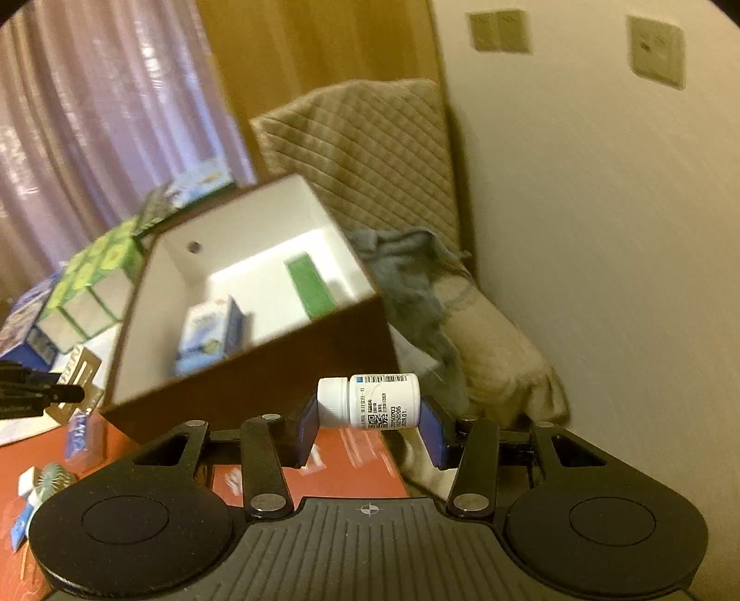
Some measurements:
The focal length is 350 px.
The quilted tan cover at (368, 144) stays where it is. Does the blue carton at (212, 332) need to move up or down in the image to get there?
up
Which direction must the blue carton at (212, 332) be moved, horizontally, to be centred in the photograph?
right
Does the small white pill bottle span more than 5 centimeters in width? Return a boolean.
False
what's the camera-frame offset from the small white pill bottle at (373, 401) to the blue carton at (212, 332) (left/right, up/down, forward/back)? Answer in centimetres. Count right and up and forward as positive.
[-18.1, 1.6, 24.2]
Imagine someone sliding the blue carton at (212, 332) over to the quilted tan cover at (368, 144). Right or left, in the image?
right
